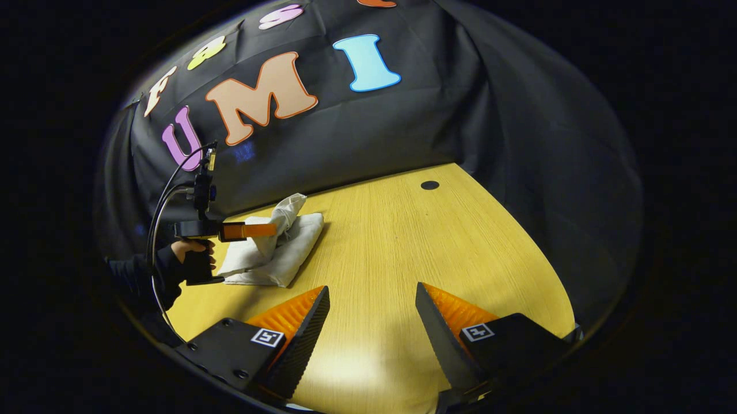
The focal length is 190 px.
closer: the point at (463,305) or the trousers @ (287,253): the point at (463,305)
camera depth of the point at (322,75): 42.1 cm
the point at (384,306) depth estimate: 25.4 cm
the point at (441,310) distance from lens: 10.1 cm
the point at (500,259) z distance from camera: 26.0 cm
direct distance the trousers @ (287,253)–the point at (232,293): 22.1 cm
